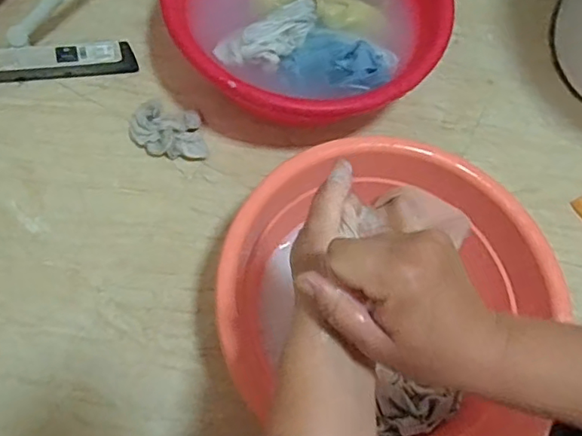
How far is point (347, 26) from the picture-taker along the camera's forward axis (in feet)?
2.380

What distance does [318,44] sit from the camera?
699 mm

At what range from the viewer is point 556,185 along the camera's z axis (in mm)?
771

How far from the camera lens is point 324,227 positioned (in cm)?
38.8

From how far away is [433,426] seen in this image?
601 millimetres

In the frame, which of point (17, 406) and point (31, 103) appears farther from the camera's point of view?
point (31, 103)

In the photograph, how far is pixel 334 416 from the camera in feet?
1.135

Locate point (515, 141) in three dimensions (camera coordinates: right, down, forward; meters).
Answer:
(0.310, -0.108, 0.787)

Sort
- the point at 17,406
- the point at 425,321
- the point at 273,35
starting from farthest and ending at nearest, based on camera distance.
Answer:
the point at 273,35 > the point at 17,406 > the point at 425,321

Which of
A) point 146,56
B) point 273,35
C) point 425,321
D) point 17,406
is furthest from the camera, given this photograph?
point 146,56

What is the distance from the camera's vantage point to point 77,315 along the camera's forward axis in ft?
2.069

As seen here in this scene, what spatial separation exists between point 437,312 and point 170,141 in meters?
0.471

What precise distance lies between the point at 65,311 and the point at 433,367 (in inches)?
17.91

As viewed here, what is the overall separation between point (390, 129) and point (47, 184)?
465mm

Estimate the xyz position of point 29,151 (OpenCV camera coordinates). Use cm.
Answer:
(-34.6, -8.7, 69.5)

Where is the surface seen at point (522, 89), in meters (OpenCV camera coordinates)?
(0.335, -0.189, 0.819)

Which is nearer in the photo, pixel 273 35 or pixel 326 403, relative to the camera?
pixel 326 403

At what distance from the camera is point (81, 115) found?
0.717 meters

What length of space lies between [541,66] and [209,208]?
0.539 metres

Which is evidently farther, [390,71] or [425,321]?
[390,71]

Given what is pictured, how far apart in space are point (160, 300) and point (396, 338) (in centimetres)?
39.3

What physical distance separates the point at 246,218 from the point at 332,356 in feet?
0.785

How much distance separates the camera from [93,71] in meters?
0.735
